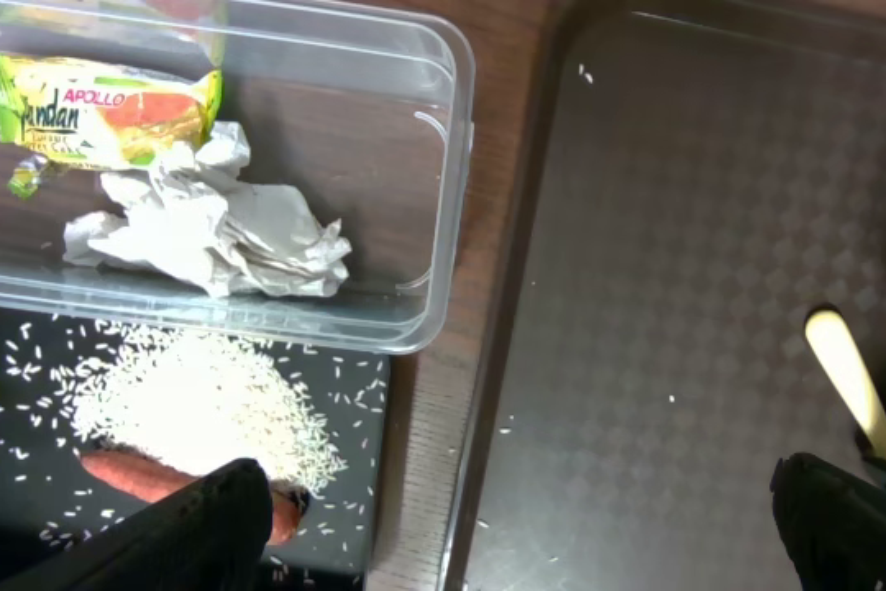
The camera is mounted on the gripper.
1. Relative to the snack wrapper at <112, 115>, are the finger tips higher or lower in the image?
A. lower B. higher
A
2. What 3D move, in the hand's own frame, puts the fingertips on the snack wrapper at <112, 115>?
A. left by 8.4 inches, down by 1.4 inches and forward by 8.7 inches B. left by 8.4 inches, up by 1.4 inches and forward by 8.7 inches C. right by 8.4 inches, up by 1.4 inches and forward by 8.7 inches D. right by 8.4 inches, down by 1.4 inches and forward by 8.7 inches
B
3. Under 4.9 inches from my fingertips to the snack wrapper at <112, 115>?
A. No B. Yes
A
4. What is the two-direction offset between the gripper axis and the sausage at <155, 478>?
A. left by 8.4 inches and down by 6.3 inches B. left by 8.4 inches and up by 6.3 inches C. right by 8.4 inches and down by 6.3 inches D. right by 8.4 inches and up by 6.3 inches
A
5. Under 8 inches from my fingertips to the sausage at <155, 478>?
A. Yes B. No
B
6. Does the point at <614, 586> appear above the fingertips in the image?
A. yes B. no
B
